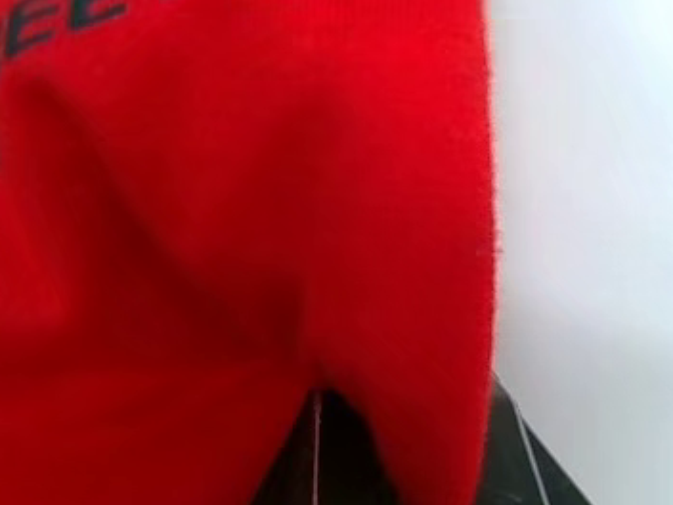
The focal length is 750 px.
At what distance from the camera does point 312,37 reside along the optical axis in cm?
7.7

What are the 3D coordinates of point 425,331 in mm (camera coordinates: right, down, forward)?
(8, 7, 64)

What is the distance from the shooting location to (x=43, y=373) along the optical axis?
9.7 cm

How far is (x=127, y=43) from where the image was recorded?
9.0 cm

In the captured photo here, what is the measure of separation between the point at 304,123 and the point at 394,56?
0.011 m

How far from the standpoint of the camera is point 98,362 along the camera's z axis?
9.6cm

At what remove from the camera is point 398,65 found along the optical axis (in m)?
0.072

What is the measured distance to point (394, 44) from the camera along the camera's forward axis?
0.074 meters

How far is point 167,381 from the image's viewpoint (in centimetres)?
9.6

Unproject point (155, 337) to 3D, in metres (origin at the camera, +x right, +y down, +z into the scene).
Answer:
(-0.022, 0.011, 0.094)

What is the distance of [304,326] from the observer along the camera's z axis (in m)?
0.076

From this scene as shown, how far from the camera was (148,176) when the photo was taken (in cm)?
8.6

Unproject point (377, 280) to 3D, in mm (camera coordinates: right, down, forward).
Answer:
(4, 2, 66)
